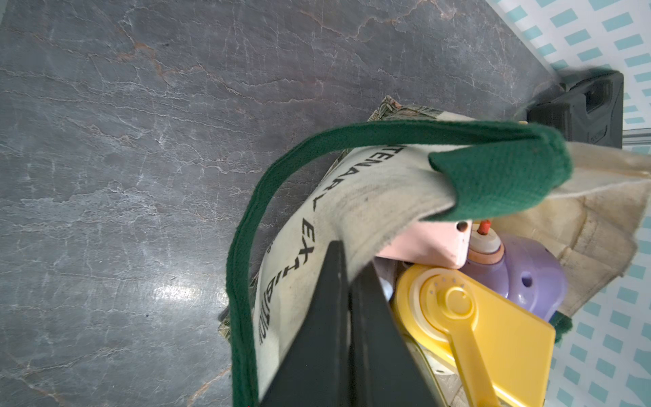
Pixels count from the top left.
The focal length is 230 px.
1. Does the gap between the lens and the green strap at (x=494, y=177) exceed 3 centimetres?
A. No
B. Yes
B
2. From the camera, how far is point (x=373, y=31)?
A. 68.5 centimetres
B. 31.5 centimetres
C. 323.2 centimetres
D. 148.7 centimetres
B
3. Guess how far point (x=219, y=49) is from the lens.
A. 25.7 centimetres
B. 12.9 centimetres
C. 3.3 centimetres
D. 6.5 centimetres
A
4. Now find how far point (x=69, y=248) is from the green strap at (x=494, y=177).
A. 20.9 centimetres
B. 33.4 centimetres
B
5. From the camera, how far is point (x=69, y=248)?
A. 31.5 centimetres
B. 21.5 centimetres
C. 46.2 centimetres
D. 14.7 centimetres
B
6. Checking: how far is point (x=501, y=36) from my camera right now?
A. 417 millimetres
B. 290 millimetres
A
